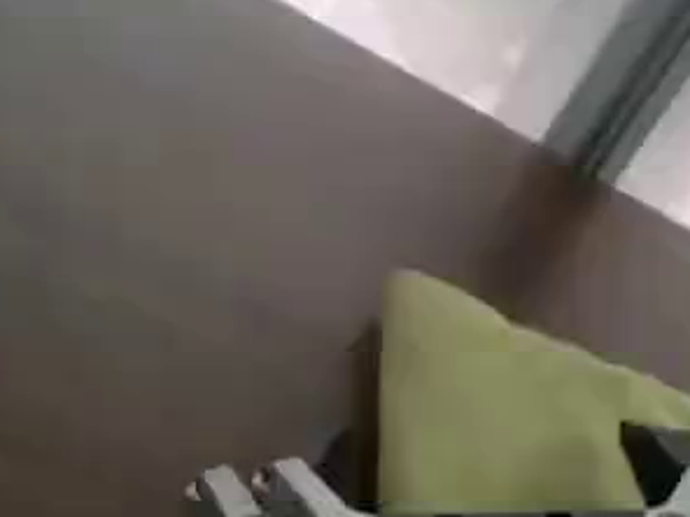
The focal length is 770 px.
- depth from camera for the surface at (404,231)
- 14.6 in
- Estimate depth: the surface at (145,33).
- 16.7 in
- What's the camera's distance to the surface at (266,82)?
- 17.7 in
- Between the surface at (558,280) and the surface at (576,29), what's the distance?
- 17.5 in
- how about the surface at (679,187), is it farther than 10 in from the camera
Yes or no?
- yes
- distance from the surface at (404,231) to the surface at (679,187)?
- 23.2 in
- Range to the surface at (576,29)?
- 29.8 in
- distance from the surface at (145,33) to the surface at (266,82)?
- 2.7 in
